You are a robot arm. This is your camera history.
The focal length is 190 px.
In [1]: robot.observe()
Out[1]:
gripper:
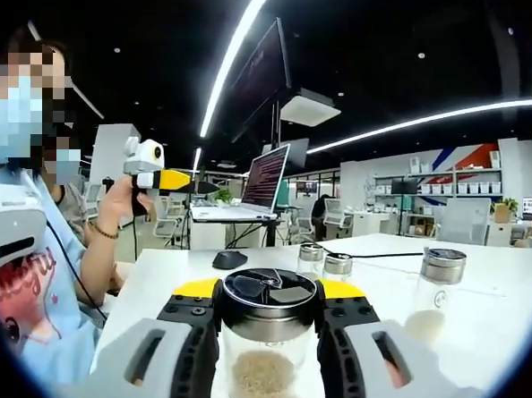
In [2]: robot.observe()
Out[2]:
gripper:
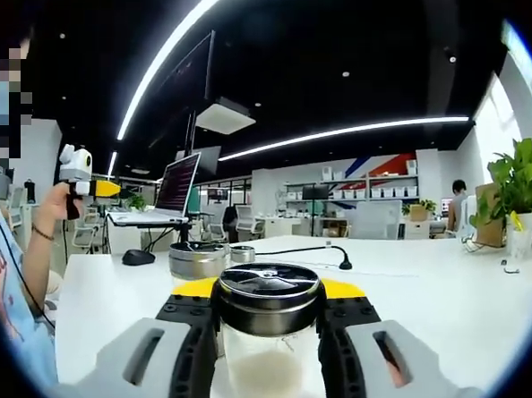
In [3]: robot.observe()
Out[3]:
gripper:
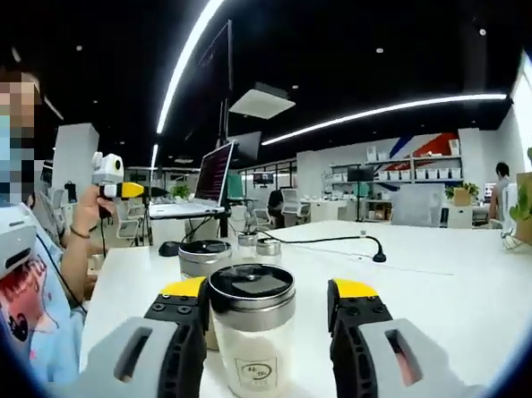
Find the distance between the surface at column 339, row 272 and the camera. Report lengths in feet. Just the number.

1.2

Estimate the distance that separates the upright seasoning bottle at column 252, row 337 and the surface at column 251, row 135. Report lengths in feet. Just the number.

7.0

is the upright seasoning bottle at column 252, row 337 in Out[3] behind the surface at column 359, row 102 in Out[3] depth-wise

Nope

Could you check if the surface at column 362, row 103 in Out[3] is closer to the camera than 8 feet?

Nope

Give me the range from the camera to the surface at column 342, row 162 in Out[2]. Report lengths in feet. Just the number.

16.7

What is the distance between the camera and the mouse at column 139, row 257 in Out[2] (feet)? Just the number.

1.3

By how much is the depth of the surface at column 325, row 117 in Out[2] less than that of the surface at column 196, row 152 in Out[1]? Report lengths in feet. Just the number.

7.1

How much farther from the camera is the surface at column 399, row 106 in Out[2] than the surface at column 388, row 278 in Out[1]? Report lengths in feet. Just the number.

7.2

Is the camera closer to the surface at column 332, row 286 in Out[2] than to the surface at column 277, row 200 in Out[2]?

Yep

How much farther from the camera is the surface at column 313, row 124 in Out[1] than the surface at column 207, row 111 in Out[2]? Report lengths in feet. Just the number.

2.3

